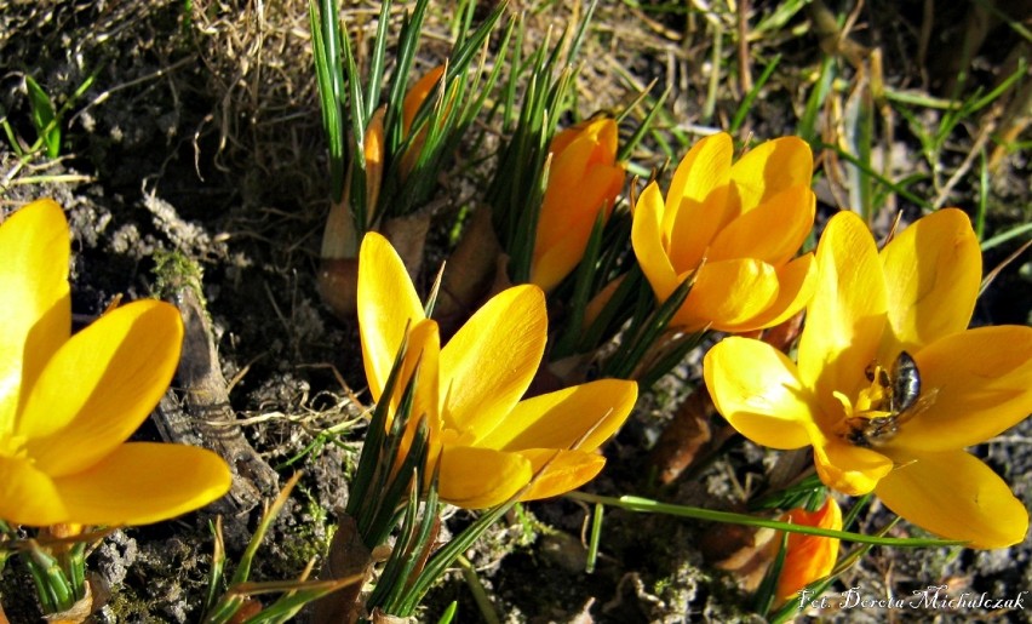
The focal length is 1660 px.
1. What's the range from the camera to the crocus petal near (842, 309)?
9.4 inches
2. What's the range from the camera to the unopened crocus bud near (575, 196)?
9.3 inches
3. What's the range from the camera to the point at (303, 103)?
10.7 inches
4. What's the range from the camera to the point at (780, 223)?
8.9 inches
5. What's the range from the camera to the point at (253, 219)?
10.3 inches
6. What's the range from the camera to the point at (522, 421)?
8.4 inches
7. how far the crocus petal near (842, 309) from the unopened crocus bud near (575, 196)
1.6 inches
